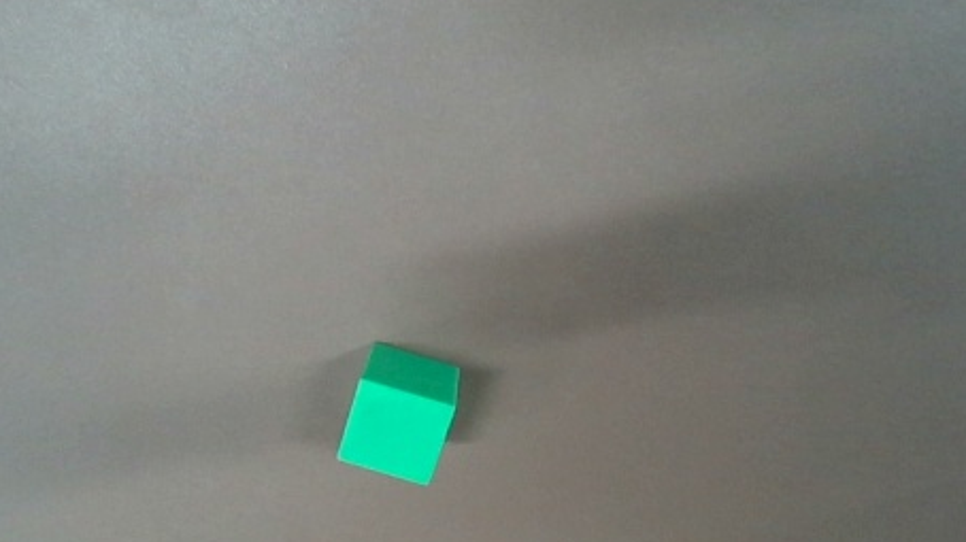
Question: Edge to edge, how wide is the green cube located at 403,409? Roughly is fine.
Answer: 3 centimetres

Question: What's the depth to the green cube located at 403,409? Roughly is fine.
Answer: 28 centimetres

